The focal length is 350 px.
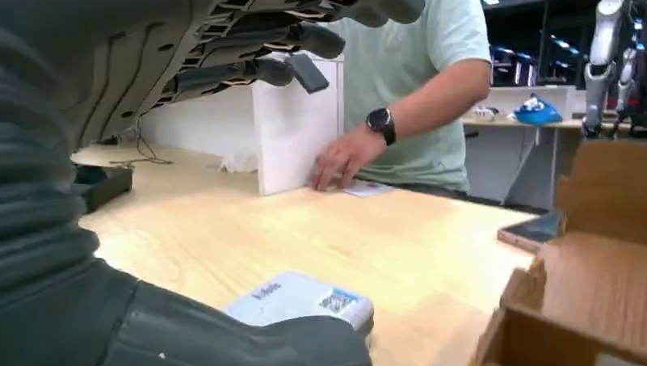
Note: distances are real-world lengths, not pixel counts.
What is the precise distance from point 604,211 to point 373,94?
0.665 meters

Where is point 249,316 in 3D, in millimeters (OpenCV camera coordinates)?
(-49, 90, 237)

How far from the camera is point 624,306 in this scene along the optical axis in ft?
0.552

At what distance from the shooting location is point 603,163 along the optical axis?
8.52 inches

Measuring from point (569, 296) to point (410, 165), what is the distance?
2.313ft

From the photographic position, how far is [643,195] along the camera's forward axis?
0.207 metres

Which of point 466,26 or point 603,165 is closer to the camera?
point 603,165

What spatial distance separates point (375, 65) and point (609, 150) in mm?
664

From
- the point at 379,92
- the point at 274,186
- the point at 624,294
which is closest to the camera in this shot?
the point at 624,294

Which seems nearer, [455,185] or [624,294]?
[624,294]

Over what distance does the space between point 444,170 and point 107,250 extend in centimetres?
73.3

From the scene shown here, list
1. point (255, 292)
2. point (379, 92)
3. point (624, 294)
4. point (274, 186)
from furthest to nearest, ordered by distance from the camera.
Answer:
point (379, 92) → point (274, 186) → point (255, 292) → point (624, 294)

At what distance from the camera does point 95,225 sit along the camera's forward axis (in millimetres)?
465

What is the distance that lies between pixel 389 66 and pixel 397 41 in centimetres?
5.6

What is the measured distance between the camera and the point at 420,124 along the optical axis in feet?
2.134

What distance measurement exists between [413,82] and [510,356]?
71.7 cm

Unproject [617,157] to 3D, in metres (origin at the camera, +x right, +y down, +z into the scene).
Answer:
(0.182, -0.015, 0.211)

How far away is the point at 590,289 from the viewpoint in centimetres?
18.2

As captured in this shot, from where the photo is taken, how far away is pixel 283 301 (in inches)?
9.90

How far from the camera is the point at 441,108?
64.8cm

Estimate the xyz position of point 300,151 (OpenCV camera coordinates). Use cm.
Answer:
(-4.0, -5.7, 63.4)

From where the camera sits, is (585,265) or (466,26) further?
(466,26)

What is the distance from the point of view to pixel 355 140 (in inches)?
24.85
